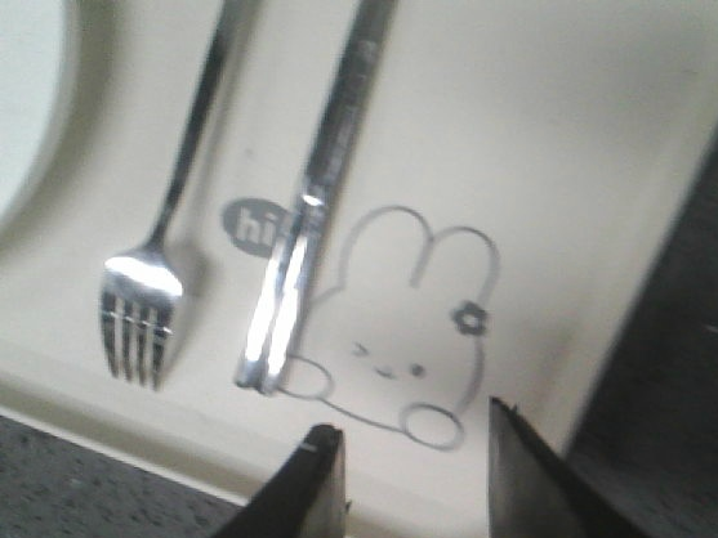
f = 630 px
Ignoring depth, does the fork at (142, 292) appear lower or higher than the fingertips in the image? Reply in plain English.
The fork at (142, 292) is higher in the image.
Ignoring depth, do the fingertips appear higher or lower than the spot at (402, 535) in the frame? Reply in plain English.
In the frame, the fingertips appear higher than the spot at (402, 535).
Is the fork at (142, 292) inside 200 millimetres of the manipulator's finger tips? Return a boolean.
true
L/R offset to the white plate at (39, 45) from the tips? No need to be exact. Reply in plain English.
Something like 118 millimetres to the left.
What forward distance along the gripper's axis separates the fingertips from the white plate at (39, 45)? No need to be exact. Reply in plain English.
It's 114 millimetres.
